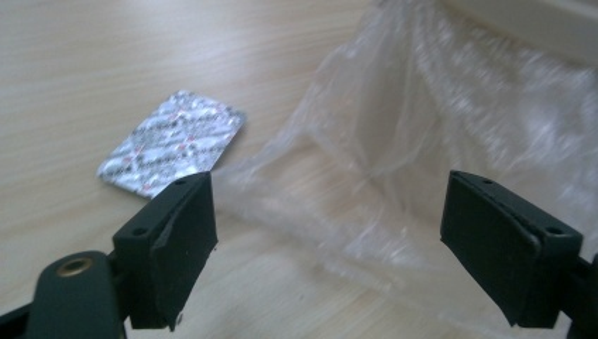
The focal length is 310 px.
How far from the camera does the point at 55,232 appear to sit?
15.6 centimetres

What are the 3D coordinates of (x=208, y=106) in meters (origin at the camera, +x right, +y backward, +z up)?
(-0.064, -0.216, 0.045)

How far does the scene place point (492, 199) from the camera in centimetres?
7.6

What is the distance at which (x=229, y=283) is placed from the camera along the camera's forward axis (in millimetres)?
155

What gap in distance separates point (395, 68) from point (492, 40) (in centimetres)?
4.0

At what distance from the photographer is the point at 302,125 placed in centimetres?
21.3

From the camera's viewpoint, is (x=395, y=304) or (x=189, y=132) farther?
(x=189, y=132)

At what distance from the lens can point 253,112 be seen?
23.1 cm

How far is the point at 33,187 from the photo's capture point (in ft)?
0.551

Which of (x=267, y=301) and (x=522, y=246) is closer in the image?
(x=522, y=246)

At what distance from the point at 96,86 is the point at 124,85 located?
0.018 metres

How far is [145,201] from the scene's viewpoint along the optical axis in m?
0.173

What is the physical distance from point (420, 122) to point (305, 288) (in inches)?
3.93

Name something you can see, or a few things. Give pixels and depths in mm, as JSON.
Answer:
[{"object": "pack", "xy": [172, 141], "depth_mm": 191}]

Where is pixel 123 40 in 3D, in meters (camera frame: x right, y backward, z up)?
(-0.150, -0.259, 0.110)

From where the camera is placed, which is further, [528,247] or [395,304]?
[395,304]

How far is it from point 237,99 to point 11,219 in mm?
151

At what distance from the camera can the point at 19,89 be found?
8.21 inches
